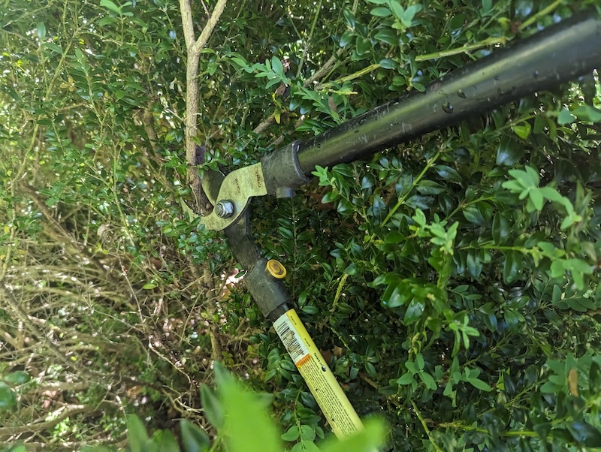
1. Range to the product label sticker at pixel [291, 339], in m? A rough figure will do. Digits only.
0.60
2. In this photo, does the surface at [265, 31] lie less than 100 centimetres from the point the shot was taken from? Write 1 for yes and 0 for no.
1
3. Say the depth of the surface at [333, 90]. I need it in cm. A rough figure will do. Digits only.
53
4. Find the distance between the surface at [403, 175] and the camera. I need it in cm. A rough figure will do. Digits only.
50
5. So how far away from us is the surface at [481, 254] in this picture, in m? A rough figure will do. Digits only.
0.45
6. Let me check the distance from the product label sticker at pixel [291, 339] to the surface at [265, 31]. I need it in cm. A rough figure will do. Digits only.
39
